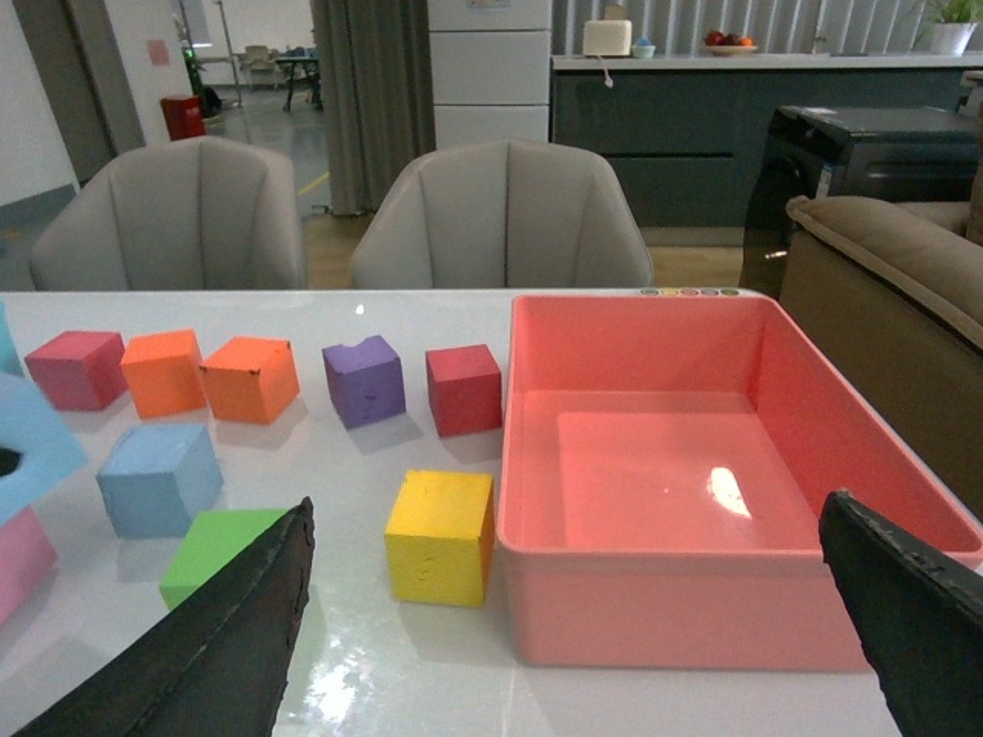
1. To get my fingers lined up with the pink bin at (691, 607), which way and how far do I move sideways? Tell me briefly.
Should be 9.8 centimeters right.
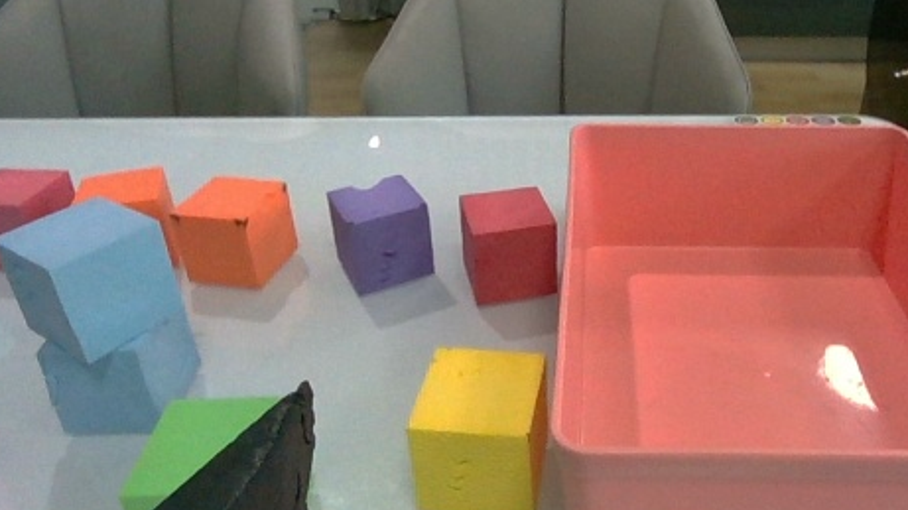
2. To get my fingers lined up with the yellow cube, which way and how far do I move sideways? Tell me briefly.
Should be 3.8 centimeters left.
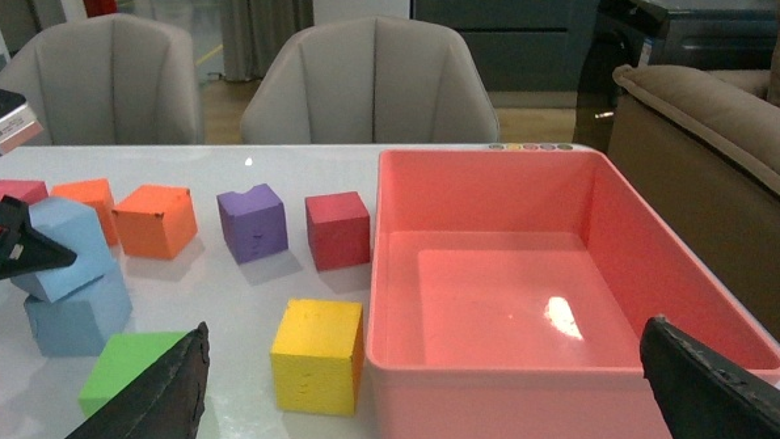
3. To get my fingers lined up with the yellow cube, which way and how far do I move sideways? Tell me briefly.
Should be 3.8 centimeters left.
